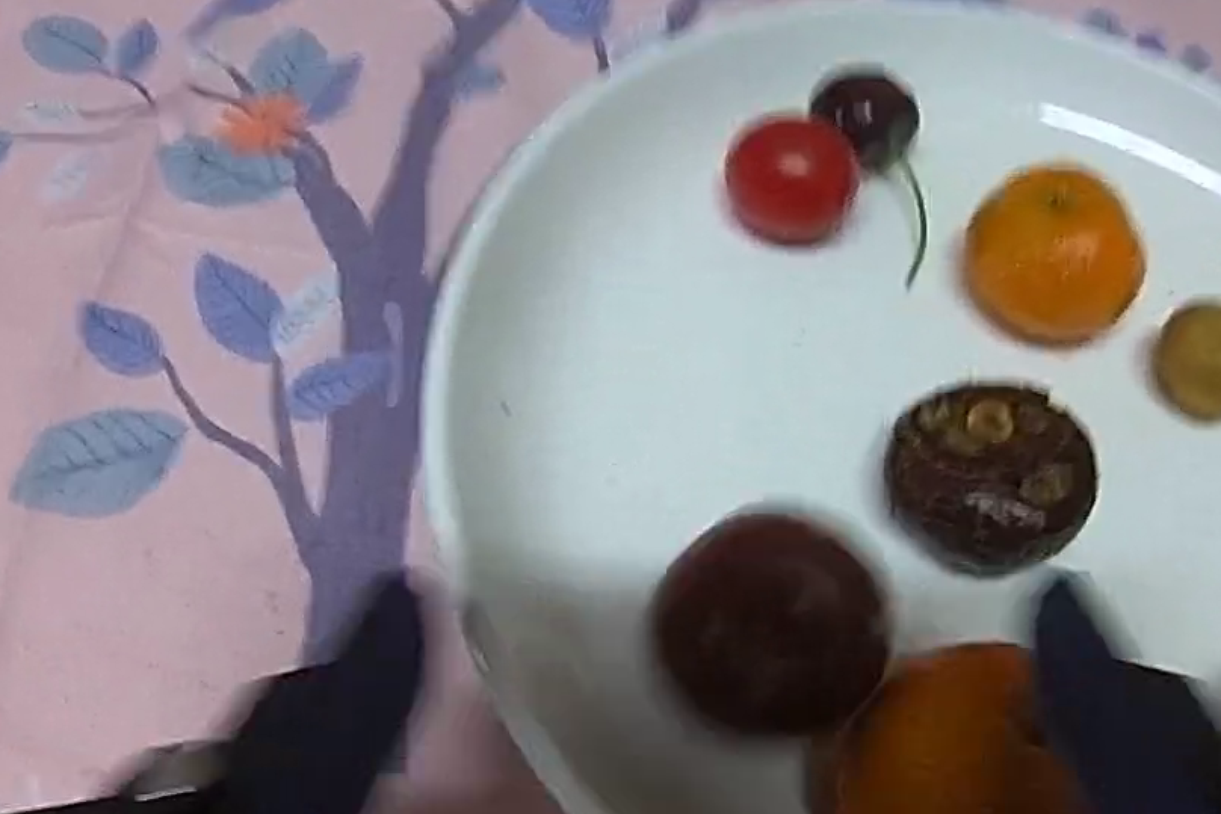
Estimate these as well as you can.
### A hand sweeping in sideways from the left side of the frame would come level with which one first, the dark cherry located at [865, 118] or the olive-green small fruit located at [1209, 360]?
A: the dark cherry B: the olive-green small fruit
A

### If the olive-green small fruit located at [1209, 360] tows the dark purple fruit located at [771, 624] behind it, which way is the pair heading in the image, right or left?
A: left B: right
B

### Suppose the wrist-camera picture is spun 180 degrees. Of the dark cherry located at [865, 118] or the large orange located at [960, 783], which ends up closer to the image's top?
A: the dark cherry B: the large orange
B

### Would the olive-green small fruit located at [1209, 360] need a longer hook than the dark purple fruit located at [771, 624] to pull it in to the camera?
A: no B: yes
B

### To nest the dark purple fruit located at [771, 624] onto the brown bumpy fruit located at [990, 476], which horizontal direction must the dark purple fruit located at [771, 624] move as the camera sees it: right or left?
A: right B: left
A

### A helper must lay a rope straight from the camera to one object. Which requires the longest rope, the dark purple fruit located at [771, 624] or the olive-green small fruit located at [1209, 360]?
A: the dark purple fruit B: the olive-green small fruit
B

